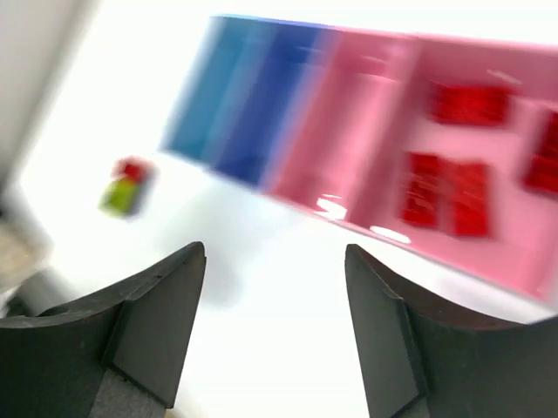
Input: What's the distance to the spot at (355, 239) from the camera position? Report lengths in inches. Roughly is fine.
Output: 14 in.
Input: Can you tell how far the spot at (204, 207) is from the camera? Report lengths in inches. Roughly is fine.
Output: 18 in.
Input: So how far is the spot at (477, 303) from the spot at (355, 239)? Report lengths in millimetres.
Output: 121 mm.
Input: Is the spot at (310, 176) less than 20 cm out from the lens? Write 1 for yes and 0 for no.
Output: 0
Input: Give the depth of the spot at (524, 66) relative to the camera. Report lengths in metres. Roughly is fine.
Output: 0.25 m.
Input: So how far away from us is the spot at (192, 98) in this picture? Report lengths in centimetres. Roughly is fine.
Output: 38 cm.
